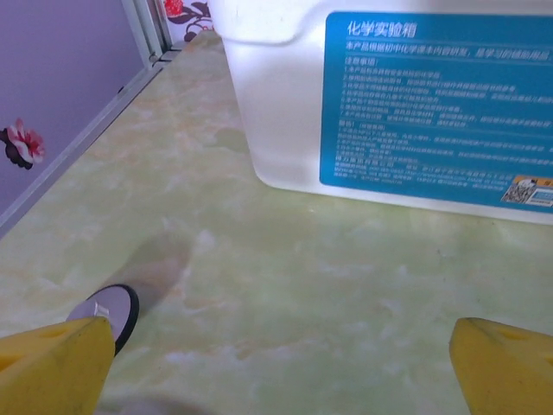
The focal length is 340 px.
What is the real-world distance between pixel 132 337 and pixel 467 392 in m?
0.148

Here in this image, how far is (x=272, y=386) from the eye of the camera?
0.496ft

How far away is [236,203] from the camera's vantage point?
0.748 ft

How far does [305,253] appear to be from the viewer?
0.198 metres

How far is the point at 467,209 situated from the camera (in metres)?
0.198

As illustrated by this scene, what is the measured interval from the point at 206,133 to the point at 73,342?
8.91 inches

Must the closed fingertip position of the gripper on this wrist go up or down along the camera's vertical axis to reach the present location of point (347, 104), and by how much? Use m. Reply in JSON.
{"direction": "up", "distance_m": 0.079}

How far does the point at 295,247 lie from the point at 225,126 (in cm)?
13.8

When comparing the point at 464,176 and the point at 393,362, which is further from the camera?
the point at 464,176

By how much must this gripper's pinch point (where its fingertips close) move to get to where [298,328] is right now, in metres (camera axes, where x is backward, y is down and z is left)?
(-0.073, 0.030, -0.010)

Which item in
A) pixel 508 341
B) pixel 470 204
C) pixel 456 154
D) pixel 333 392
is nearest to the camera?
pixel 508 341

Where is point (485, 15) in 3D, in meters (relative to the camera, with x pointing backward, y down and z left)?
(-0.121, -0.069, -0.075)

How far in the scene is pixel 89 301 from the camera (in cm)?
16.9

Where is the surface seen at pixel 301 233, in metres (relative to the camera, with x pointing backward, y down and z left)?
(-0.208, 0.016, -0.016)

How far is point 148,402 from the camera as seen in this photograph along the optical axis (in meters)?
0.149

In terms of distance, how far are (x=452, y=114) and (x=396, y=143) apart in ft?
0.095

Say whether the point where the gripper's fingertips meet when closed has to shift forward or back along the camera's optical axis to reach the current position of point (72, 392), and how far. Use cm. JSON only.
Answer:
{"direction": "back", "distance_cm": 1.8}

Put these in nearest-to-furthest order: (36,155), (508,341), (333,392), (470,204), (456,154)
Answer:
(508,341) → (333,392) → (456,154) → (470,204) → (36,155)

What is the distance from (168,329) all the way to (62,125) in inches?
10.95

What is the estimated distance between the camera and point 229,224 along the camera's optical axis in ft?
0.709

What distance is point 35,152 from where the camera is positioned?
0.319m

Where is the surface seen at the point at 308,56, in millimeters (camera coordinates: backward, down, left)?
(-149, -66, -14)

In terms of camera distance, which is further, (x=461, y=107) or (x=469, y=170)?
(x=469, y=170)

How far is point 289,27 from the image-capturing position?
141 millimetres

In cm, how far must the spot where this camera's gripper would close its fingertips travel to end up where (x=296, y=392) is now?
7.5

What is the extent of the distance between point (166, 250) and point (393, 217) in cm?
14.1

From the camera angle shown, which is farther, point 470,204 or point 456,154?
point 470,204
